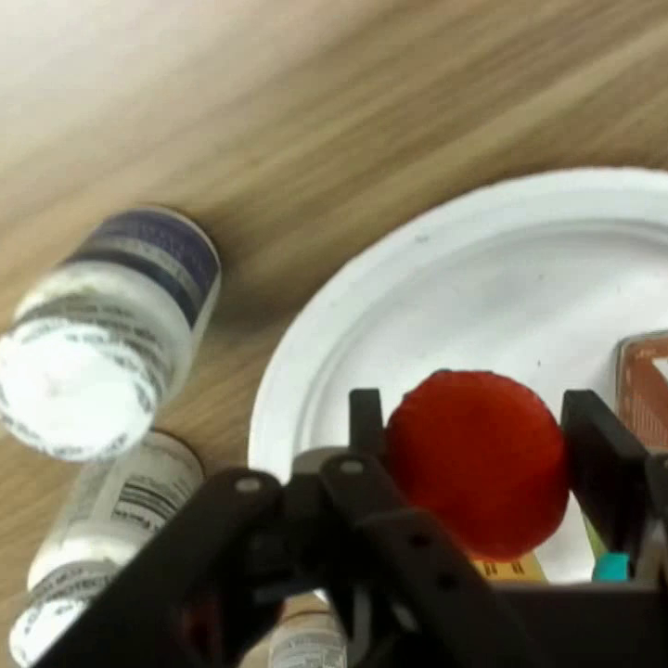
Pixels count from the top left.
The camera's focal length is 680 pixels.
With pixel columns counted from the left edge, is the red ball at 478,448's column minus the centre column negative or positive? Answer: Positive.
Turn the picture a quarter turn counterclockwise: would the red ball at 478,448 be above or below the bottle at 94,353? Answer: Above.
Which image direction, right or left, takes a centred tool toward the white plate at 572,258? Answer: Right.
